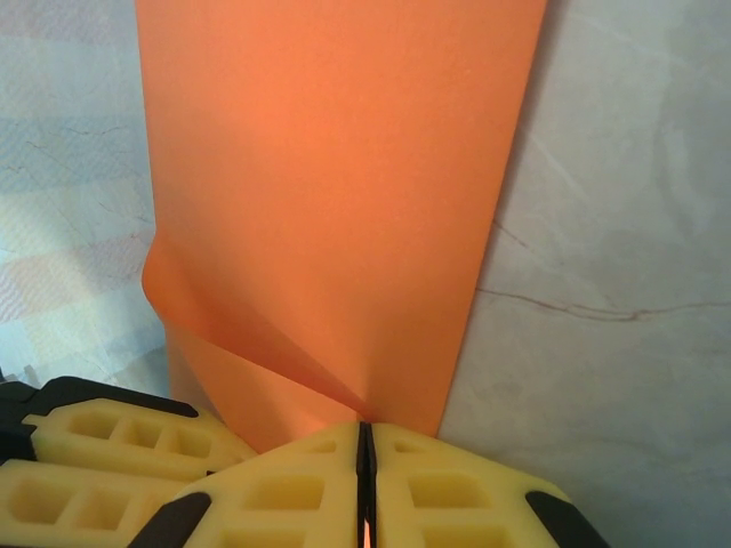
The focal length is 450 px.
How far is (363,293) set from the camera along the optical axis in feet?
0.270

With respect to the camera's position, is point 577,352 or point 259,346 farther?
point 259,346

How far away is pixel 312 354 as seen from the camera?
3.79 inches

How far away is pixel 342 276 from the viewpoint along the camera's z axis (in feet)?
0.277

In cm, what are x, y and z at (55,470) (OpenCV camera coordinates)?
(-6.4, 4.1, 9.4)

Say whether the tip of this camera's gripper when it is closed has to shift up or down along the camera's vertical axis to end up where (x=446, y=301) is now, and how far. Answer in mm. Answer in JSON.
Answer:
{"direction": "up", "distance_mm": 31}

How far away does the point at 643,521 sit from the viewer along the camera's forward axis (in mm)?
62

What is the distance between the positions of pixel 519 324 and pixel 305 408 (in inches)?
2.24

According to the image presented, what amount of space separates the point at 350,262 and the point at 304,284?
0.014 metres

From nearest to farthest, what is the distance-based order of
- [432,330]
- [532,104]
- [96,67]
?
[532,104]
[432,330]
[96,67]

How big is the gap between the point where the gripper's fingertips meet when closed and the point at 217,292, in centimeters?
5.2

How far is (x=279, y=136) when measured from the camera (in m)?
0.084

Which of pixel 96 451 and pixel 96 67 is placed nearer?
pixel 96 451

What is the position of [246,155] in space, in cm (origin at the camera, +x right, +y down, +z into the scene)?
(-2.3, -2.5, 9.2)

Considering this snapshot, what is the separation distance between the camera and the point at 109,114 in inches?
4.99

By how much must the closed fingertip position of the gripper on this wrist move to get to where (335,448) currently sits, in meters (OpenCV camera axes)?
(-0.006, -0.005, -0.015)

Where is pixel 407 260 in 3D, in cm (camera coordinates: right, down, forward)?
(0.8, -0.2, 7.4)

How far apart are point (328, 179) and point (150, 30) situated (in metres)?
0.060

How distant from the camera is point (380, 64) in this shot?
0.067 m

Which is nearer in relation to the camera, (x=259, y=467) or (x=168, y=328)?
(x=259, y=467)

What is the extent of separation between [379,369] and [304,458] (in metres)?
0.021

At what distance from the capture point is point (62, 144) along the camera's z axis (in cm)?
15.6

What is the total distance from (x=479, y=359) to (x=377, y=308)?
2.0cm

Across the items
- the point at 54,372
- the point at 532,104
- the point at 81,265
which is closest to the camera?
the point at 532,104

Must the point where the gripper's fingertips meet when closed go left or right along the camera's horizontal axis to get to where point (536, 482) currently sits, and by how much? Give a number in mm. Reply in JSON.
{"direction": "right", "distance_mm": 24}

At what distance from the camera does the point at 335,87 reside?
0.239 ft
